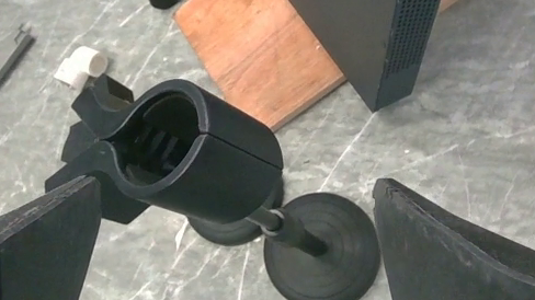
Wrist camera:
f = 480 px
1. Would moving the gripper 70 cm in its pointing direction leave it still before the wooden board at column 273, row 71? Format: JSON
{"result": false}
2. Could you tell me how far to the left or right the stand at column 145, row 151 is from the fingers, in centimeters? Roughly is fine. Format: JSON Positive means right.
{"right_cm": -4}
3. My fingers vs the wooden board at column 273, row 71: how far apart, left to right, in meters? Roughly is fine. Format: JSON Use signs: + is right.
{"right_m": 0.03}
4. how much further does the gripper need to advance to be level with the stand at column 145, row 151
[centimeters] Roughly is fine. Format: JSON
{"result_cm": 3}
